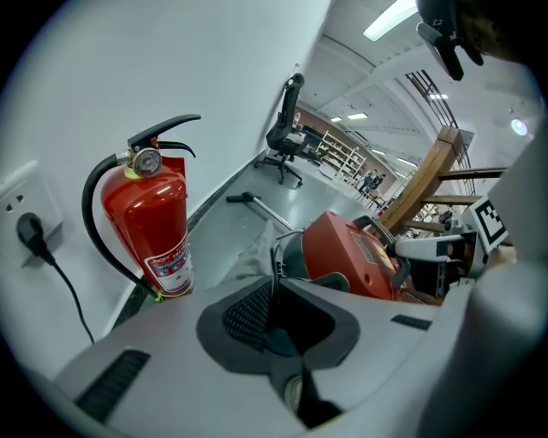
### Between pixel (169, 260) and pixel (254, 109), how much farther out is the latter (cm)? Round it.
~48 cm

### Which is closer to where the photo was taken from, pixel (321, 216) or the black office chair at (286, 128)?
Pixel (321, 216)

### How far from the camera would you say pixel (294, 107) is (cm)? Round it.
~102 cm

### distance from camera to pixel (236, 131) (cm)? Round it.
~60 cm

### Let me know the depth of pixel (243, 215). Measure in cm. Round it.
~77 cm

